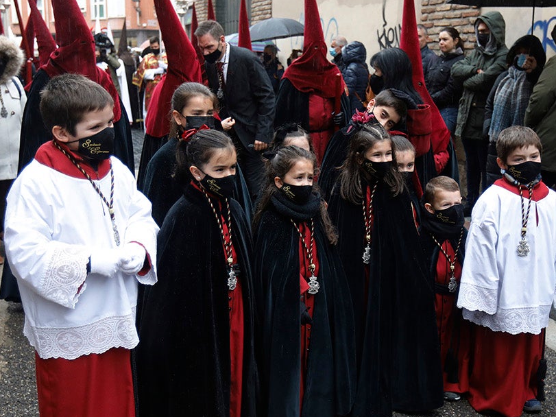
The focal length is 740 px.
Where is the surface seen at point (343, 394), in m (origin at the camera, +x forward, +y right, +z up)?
(3.82, 0.34, -0.97)

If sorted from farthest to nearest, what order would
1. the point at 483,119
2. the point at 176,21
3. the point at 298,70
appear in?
the point at 483,119 → the point at 298,70 → the point at 176,21

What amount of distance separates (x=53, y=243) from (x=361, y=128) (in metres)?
1.94

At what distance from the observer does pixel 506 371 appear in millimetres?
3985

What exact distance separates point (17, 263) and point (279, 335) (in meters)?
1.37

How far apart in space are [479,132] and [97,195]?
5534mm

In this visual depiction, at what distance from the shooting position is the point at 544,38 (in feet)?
26.2

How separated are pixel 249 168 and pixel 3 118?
2262 millimetres

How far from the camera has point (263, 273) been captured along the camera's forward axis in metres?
3.62

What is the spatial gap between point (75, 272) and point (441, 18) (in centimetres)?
802

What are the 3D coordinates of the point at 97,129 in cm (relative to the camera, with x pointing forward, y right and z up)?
(290, -71, 31)

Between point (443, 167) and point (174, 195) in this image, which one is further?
point (443, 167)

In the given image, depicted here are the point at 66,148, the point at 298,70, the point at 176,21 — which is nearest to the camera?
the point at 66,148

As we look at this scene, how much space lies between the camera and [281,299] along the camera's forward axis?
141 inches

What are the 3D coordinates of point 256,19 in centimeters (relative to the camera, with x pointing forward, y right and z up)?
(1733, -50, 442)

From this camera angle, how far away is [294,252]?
11.9 ft

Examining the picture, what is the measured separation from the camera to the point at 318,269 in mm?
3735

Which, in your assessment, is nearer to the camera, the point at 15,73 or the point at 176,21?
the point at 176,21

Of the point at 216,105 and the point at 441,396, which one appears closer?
the point at 441,396

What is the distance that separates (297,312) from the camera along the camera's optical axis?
11.8 ft

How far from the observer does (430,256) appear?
4227mm

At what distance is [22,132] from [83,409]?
2924mm

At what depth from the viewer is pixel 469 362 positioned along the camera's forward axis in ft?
13.9
